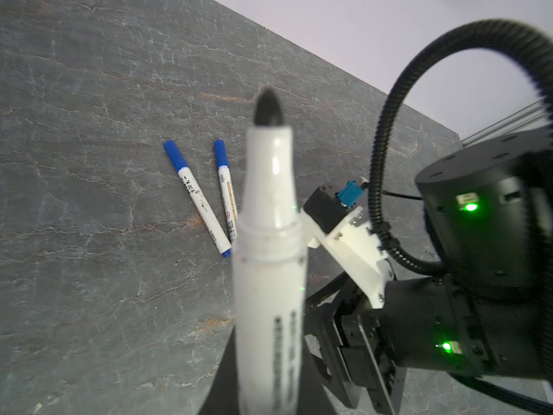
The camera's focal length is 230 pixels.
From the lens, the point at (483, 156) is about 128 millimetres away.
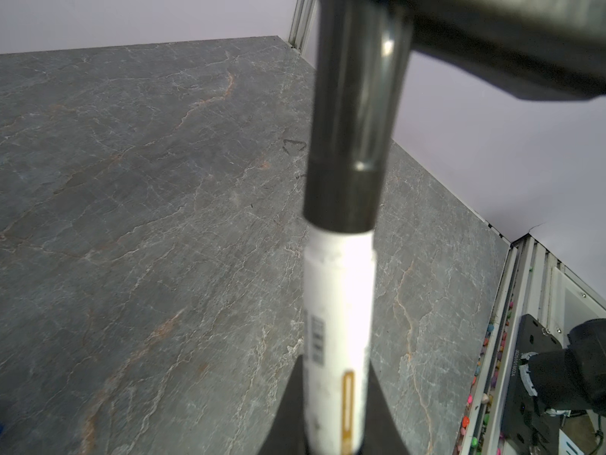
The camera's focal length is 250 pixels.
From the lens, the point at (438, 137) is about 544 millimetres away.
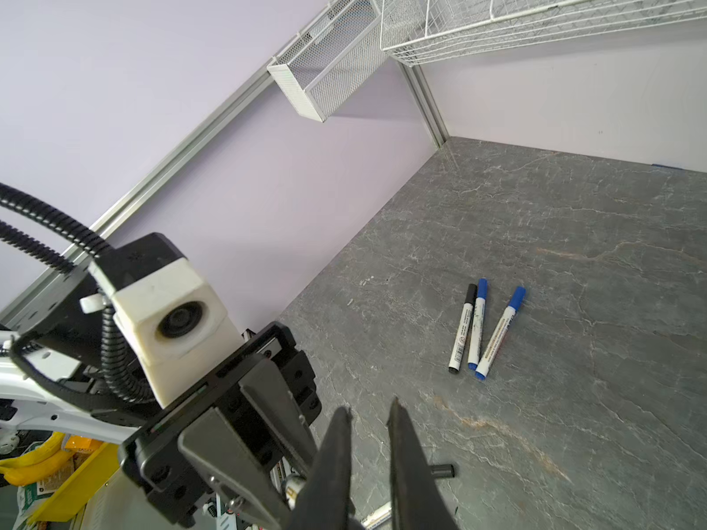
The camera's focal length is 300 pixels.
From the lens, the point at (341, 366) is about 558 millimetres away.
